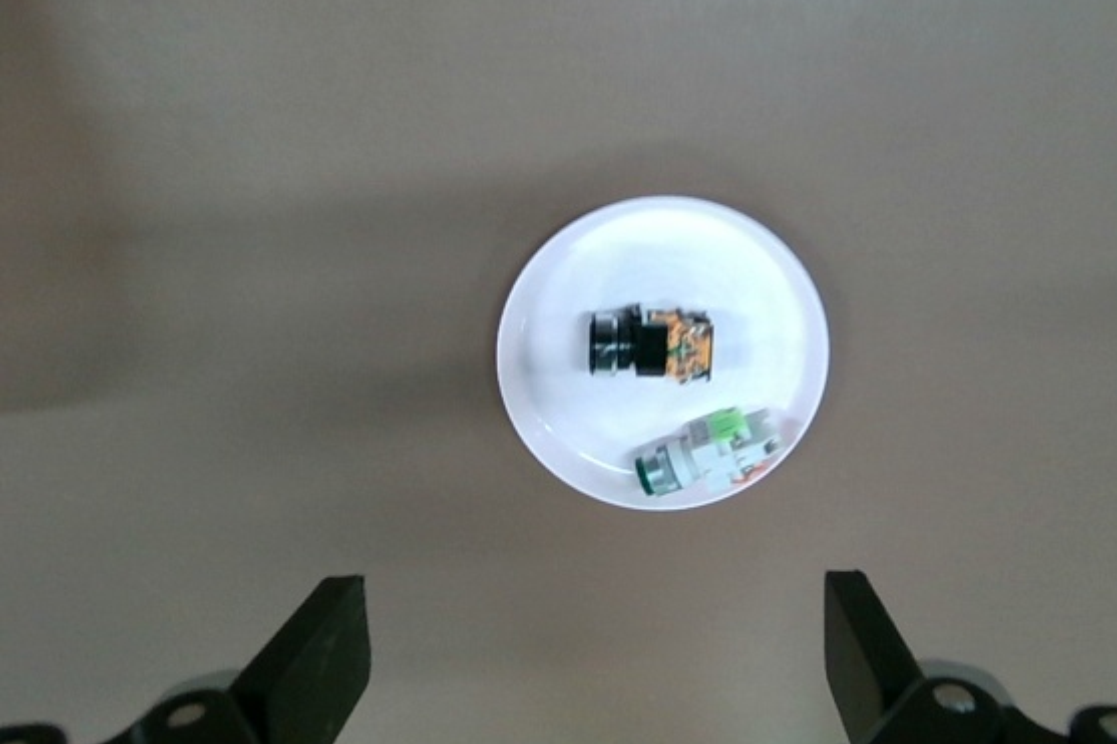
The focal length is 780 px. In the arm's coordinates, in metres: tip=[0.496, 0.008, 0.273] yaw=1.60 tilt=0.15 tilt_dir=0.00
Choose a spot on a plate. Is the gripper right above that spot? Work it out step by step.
Plate: at (652, 251)
Where the gripper would land: (622, 279)
Error right in the image ≈ 0.016 m
Error up in the image ≈ 0.016 m
Image right, in the arm's axes = (cos(yaw), sin(yaw)) = (cos(1.60), sin(1.60)) = (-0.029, 1.000)
Image up, in the arm's axes = (-sin(yaw), cos(yaw)) = (-1.000, -0.029)
Move = error right · image right + error up · image up = 0.016 · (-0.029, 1.000) + 0.016 · (-1.000, -0.029) = (-0.016, 0.016) m
New position = tip + move = (0.496, 0.008) + (-0.016, 0.016) = (0.480, 0.024) m
Distance to move = √((-0.016)² + 0.016²) = 0.023 m
Lined up (within 0.02 m)? 0.023 ≥ 0.02, so no
